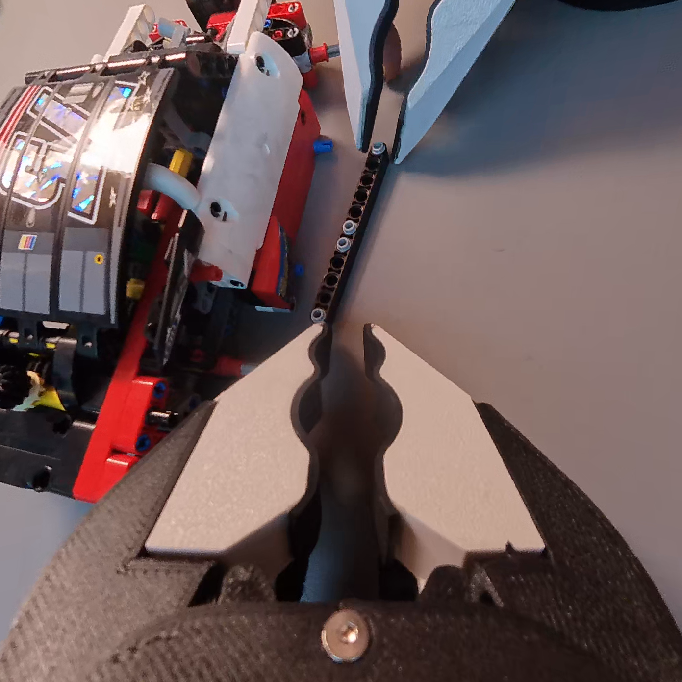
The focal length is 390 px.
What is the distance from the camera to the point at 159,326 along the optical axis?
114 mm

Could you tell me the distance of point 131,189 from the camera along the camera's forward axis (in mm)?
117

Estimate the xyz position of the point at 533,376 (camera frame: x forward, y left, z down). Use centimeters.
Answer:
(13.6, -6.7, 1.3)

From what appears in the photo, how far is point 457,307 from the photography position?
0.497 ft

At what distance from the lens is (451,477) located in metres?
0.075

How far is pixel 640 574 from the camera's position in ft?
0.189

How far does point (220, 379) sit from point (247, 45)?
0.427 feet

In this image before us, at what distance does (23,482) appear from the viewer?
119mm

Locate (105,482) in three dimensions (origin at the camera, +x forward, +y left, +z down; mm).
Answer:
(112, 67, 41)

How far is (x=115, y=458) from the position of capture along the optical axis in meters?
0.114

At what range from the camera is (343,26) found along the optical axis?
15.5 cm

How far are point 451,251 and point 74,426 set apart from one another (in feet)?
0.478

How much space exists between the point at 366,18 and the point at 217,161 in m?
0.074

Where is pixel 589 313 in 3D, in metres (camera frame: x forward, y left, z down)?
(0.138, -0.088, -0.009)

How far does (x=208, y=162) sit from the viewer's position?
14.3 cm
